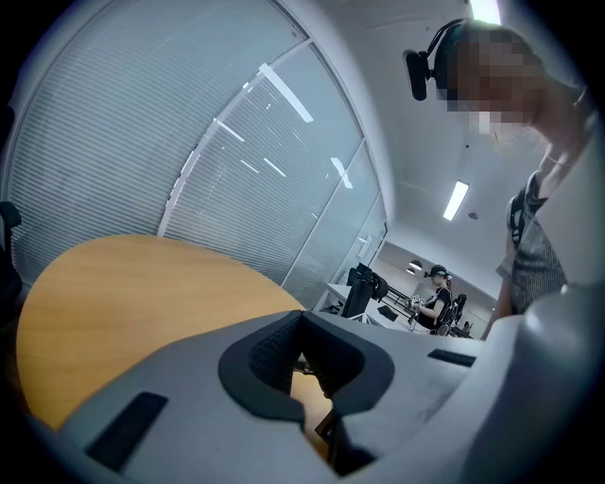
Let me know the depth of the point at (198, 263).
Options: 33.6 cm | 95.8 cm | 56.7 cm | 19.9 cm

56.7 cm

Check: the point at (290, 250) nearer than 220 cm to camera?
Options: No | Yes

Yes

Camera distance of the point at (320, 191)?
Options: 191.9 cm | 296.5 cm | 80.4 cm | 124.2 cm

124.2 cm

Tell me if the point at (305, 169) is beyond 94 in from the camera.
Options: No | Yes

No

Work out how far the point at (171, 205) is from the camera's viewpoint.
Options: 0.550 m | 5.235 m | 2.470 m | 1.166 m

0.550 m

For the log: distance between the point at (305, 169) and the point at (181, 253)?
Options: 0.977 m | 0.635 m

0.977 m

